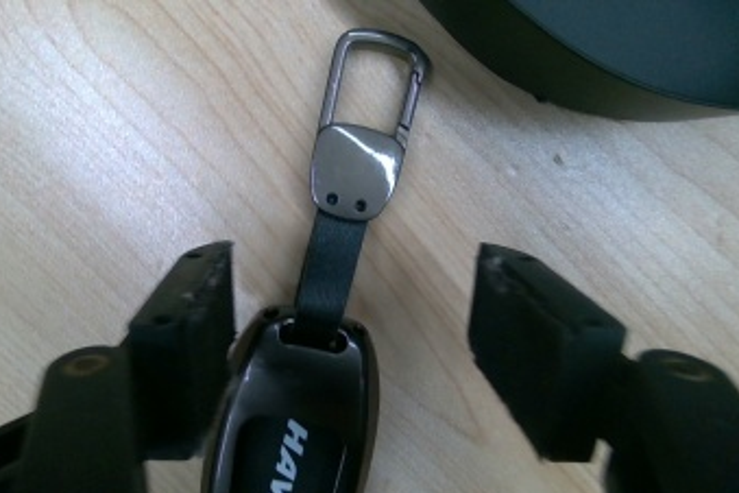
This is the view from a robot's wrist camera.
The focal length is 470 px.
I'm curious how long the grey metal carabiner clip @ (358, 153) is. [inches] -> Around 1.7 inches, longest side.
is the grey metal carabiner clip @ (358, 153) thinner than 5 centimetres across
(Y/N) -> Y
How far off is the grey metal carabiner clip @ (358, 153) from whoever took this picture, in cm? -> That's 10.7 centimetres.
